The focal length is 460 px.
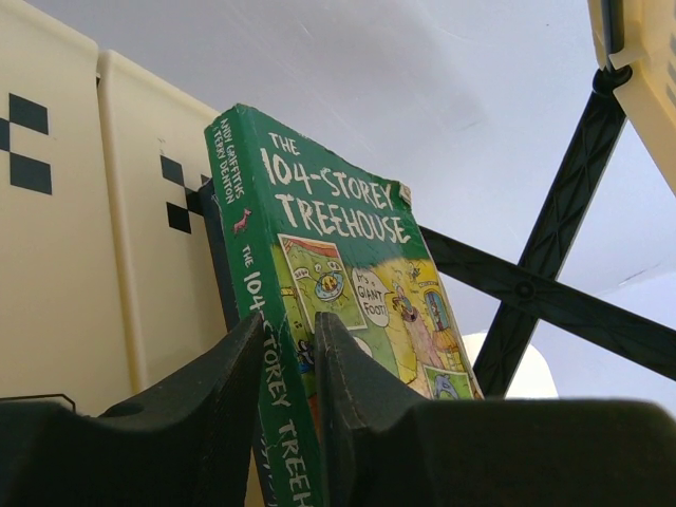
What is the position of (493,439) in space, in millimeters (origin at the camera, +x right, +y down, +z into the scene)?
(11, 13, 33)

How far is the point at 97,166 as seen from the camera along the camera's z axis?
169 millimetres

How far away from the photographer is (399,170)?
18.79 inches

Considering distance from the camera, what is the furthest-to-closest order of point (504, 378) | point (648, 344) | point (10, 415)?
point (504, 378) → point (648, 344) → point (10, 415)

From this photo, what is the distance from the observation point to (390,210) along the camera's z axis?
25.6 cm

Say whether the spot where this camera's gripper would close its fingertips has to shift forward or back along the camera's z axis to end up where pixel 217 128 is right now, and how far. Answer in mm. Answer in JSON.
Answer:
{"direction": "forward", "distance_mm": 30}

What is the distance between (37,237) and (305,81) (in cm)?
28.0

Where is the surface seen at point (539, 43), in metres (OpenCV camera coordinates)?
(0.159, -0.166, 0.372)

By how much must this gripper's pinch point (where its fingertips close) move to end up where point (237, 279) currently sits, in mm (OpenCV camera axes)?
(-19, -11, 10)

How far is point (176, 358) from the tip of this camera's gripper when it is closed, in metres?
0.048

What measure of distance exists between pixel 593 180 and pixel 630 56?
7.8 cm

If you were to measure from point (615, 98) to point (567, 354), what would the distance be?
608mm

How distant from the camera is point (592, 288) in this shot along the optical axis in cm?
80.4

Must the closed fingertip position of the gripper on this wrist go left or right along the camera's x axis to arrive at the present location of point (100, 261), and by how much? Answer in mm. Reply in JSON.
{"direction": "left", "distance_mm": 65}

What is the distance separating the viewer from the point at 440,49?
14.38 inches

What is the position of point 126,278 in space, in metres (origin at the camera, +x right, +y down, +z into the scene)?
(-0.076, 0.009, 0.159)

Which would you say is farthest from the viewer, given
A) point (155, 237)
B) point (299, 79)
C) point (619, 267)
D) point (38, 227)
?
point (619, 267)

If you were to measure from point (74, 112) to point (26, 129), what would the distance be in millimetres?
25

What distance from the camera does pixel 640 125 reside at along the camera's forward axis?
299 mm

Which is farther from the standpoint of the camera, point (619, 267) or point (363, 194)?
point (619, 267)

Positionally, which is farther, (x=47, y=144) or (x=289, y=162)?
(x=289, y=162)

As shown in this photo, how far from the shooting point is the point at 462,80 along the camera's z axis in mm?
392

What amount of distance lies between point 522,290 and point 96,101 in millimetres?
273

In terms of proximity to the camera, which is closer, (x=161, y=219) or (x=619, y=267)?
(x=161, y=219)

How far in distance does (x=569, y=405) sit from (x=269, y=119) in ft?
0.582

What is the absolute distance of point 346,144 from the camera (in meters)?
0.434

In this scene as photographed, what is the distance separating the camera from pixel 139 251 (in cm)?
16.9
